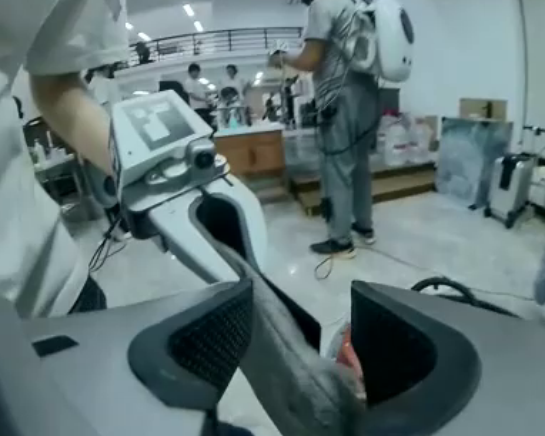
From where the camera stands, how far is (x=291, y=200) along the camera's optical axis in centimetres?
224.0

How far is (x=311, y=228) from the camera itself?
172.3 centimetres

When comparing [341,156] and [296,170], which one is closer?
[341,156]

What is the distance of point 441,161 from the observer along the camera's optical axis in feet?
5.634

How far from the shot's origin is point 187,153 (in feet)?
0.605

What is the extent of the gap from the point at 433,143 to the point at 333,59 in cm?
221.8

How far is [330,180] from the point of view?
47.03 inches

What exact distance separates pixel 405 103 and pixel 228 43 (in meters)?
6.218

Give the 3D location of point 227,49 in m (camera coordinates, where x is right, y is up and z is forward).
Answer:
(-1.683, 5.528, 5.788)

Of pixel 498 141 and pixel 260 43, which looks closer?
pixel 498 141

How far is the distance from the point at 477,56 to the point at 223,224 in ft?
9.442

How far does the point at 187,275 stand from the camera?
1.384 m

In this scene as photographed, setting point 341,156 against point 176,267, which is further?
point 176,267

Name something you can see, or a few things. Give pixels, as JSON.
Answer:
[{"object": "backpack", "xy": [394, 42]}]

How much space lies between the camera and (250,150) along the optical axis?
1.819m

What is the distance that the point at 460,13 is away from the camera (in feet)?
3.683

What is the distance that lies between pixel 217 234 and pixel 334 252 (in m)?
1.267

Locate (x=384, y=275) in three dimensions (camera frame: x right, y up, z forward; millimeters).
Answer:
(641, -358, 1156)
